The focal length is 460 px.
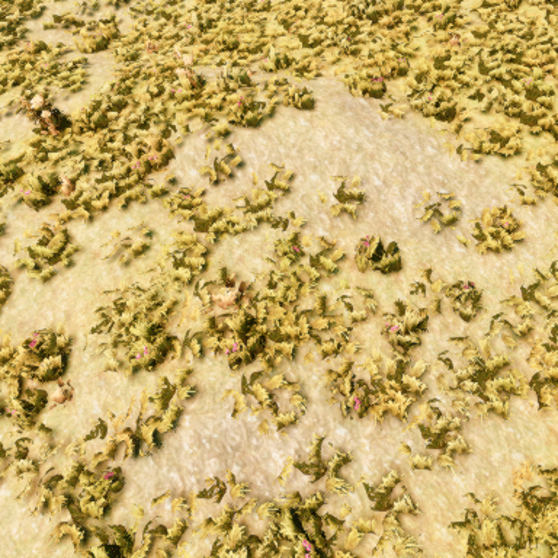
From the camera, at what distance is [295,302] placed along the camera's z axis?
664 cm

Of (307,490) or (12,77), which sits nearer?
(307,490)

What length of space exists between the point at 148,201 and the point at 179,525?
4529mm

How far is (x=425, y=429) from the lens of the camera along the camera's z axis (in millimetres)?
6058

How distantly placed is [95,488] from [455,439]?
4.35 m

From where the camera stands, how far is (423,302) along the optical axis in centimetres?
673

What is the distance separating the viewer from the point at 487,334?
658 centimetres

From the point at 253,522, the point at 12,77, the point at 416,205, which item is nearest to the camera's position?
the point at 253,522

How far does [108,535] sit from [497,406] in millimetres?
4861

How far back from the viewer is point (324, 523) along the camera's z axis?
5600 millimetres

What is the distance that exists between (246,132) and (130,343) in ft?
12.7

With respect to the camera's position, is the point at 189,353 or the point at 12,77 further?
the point at 12,77

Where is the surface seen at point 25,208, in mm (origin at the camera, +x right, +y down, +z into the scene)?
(-4152, -1198, 7667)

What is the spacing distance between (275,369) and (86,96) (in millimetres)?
6849

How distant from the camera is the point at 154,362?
623 centimetres

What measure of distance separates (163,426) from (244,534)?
57.9 inches

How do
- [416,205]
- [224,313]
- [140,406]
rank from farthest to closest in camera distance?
[416,205]
[224,313]
[140,406]

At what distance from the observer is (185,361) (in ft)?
20.4

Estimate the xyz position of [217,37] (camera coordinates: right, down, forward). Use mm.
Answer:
(-1451, -5721, 10349)

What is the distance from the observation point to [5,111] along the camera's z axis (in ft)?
29.6

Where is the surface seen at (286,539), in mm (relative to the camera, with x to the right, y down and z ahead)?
(101, 2806, 5518)

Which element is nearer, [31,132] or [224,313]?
[224,313]

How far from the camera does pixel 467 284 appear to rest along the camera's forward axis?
6.90 m
